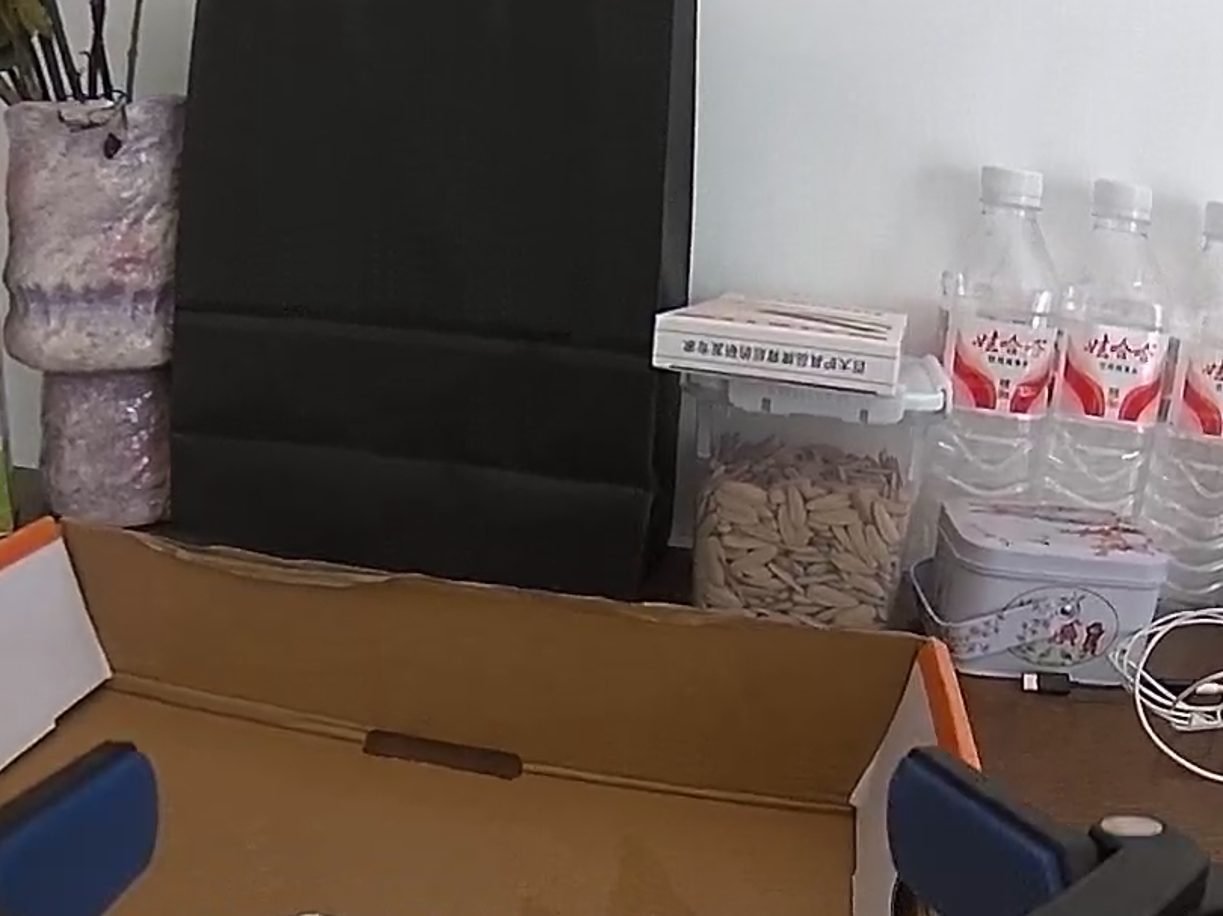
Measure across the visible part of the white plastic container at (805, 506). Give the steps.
Physical size ≈ 10.3 cm
Edges: (695, 502), (918, 493)
Apparent size = √((918 − 695)² + (502 − 493)²) = 223 px
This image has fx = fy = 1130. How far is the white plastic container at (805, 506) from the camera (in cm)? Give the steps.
Distance from the camera = focal length × physical size / apparent size = 1130 × 10.3 / 223 = 52.2 cm
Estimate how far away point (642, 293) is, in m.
0.491
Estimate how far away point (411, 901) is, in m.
0.319
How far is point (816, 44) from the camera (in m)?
0.545
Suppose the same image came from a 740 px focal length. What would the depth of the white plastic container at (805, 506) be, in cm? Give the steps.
Distance from the camera = focal length × physical size / apparent size = 740 × 10.3 / 223 = 34.2 cm
